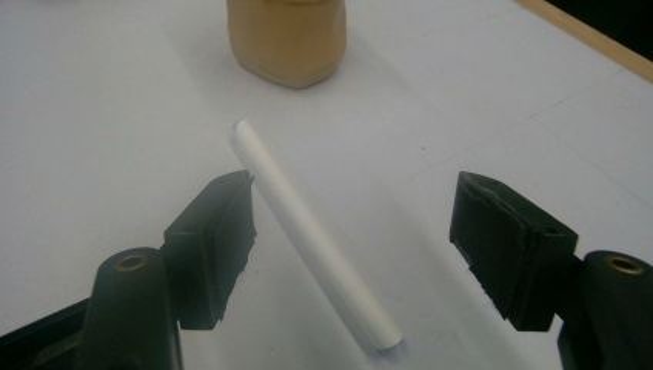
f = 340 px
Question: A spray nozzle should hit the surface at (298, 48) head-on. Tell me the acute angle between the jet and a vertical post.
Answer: ~82°

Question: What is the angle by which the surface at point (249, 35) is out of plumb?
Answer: ~4°

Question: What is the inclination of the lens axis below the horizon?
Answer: ~53°

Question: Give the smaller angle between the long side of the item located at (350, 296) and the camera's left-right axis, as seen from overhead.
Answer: ~57°

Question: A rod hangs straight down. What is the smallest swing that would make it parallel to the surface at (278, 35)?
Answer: ~5°

